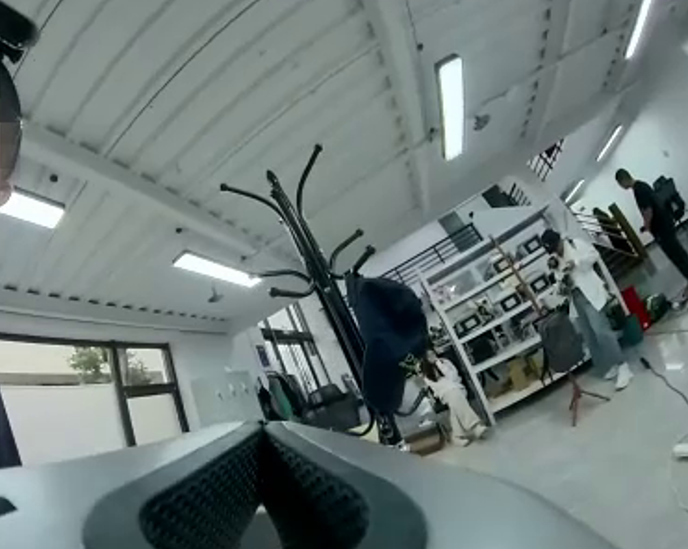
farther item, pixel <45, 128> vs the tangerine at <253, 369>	Not in the image
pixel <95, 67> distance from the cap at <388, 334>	177.4 cm
